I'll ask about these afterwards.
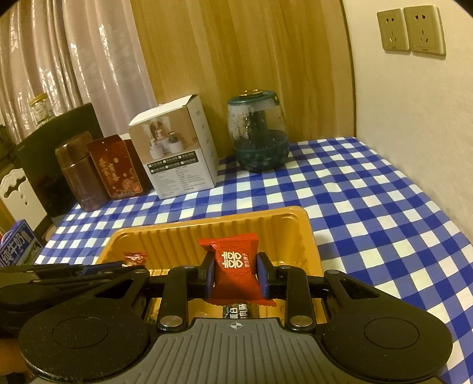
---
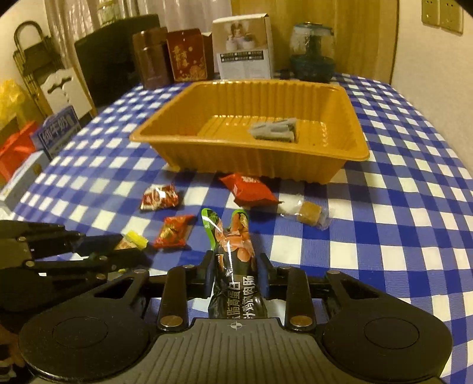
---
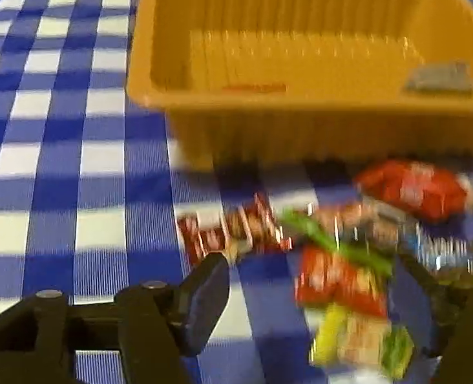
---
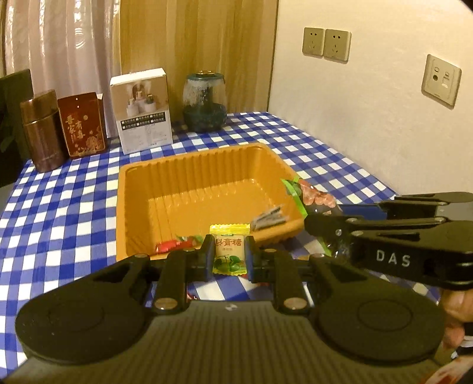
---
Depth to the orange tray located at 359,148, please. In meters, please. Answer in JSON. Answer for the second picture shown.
{"answer_m": 0.183}
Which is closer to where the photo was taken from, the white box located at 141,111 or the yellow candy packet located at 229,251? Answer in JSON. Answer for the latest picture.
{"answer": "yellow candy packet"}
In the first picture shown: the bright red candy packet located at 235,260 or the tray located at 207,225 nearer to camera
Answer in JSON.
{"answer": "bright red candy packet"}
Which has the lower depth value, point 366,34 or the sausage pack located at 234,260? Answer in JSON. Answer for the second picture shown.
{"answer": "sausage pack located at 234,260"}
